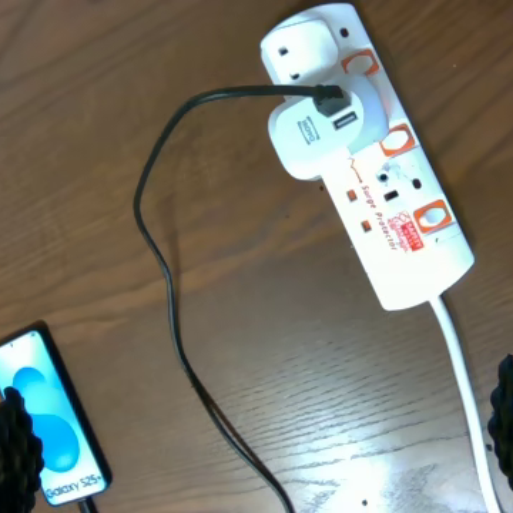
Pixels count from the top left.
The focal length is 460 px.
Q1. How far should I advance the hand so its fingertips are level with the white adapter block near [364, 157], in cm?
A1. 22.6 cm along the approach axis.

Q2. How far should I advance the hand so its fingertips are level with the phone near [22, 358], in cm?
A2. 27.0 cm along the approach axis.

Q3. Gripper needs to face the white adapter block near [364, 157]. What's the shift across and up/down, in cm?
A3. The offset is 7.3 cm to the right and 0.4 cm up.

Q4. Sideways distance, fingertips to the phone near [22, 358], in cm?
A4. It's 20.9 cm to the left.

